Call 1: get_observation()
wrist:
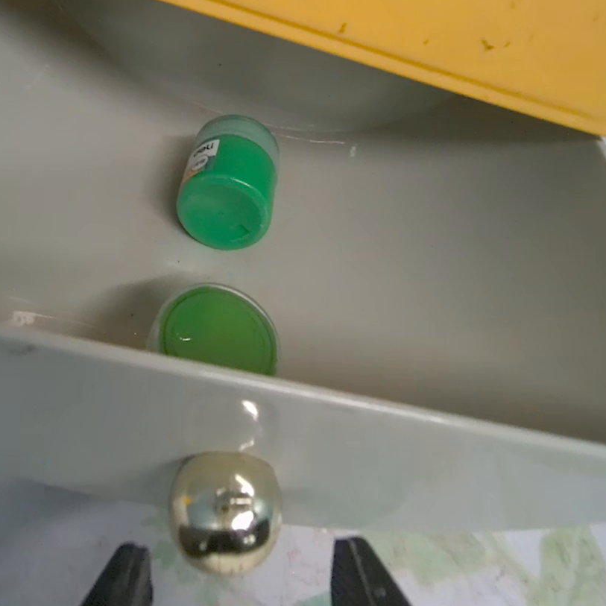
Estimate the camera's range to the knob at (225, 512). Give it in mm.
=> 85
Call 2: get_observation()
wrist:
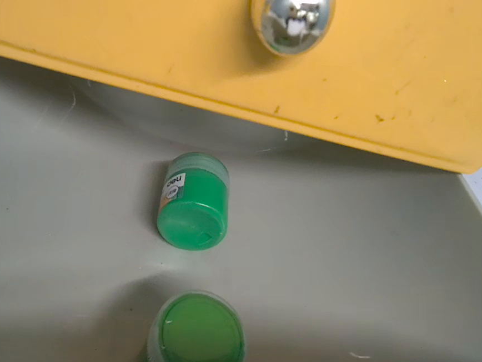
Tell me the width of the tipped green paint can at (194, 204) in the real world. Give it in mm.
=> 29
